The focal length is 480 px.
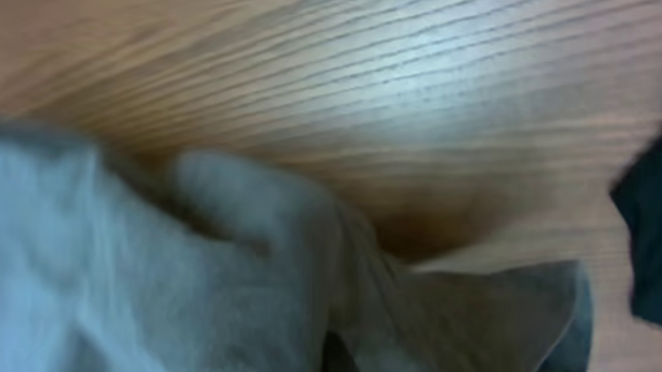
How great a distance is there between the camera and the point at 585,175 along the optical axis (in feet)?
1.076

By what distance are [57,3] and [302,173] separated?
0.268 meters

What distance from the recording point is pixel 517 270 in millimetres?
345

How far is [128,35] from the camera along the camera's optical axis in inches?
15.34

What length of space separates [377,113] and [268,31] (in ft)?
0.345

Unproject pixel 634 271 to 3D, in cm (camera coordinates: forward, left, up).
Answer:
(32.7, -20.0, -5.7)

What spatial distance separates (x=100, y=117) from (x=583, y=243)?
15.60 inches

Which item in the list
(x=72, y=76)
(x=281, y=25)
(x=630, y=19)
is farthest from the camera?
(x=72, y=76)

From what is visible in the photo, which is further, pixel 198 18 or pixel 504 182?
pixel 198 18

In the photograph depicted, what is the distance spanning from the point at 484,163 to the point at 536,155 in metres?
0.034

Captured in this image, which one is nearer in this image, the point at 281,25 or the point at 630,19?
the point at 630,19

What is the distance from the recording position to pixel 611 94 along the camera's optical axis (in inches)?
12.50

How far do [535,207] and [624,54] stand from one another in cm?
11.1

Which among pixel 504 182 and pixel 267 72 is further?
pixel 267 72

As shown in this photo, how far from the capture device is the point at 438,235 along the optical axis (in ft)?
1.166

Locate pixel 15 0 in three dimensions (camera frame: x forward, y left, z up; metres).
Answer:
(0.410, 0.289, 0.169)

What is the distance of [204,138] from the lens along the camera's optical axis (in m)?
0.387

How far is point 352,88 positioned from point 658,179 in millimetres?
205

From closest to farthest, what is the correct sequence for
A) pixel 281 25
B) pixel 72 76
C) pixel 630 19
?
pixel 630 19 < pixel 281 25 < pixel 72 76

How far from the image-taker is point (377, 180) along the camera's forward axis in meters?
0.360

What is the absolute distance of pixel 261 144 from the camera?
377 millimetres

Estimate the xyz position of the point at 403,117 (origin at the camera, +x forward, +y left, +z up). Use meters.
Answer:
(0.349, -0.052, 0.049)

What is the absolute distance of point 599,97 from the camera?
1.047 ft
